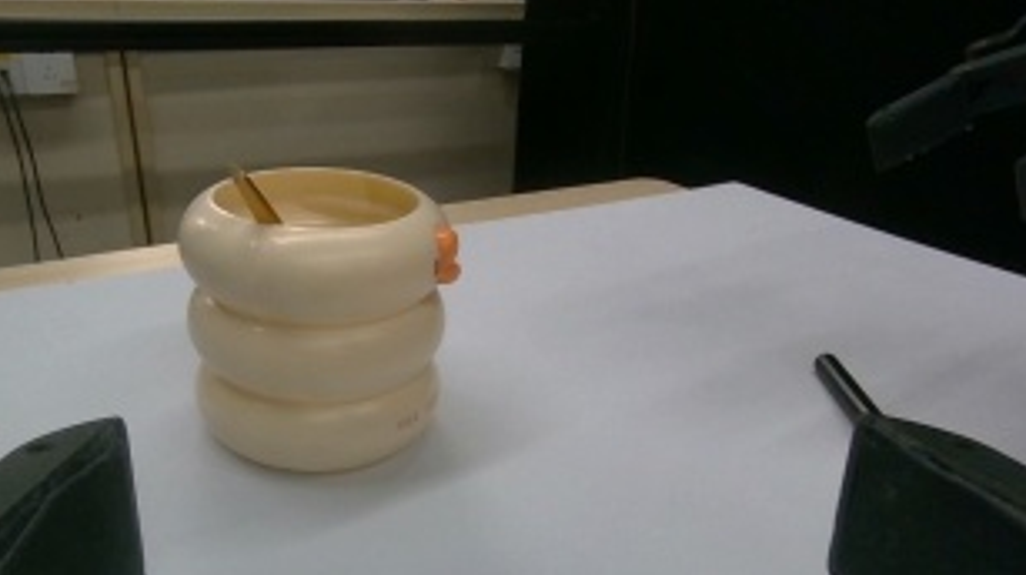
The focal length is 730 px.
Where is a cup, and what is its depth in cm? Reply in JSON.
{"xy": [315, 322], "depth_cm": 24.9}
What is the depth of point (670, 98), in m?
1.398
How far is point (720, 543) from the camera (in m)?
0.266
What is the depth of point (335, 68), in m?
1.565
